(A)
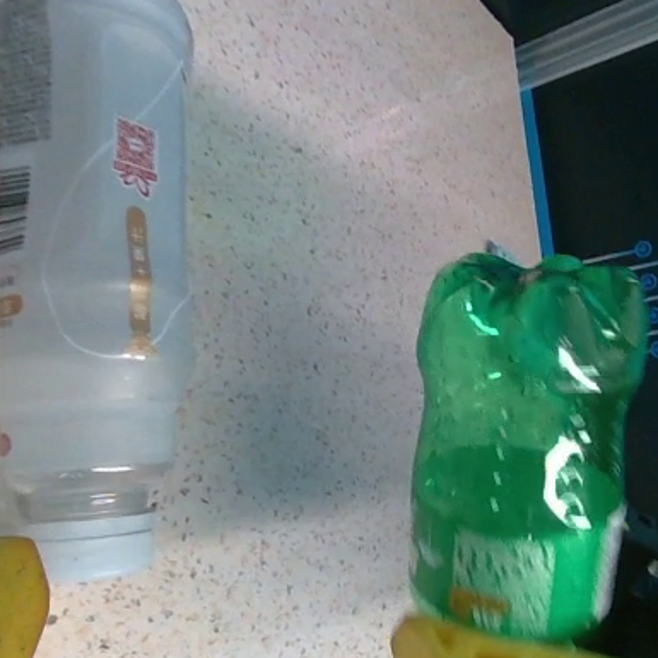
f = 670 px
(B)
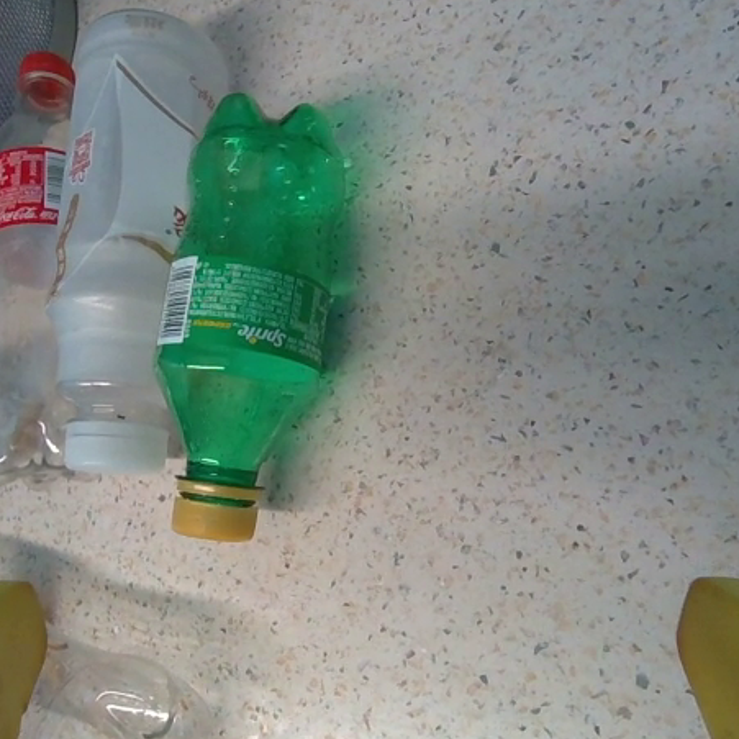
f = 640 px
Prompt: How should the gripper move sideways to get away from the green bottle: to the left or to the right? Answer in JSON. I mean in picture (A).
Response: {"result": "left"}

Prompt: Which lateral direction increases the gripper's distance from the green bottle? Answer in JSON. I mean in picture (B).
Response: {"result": "right"}

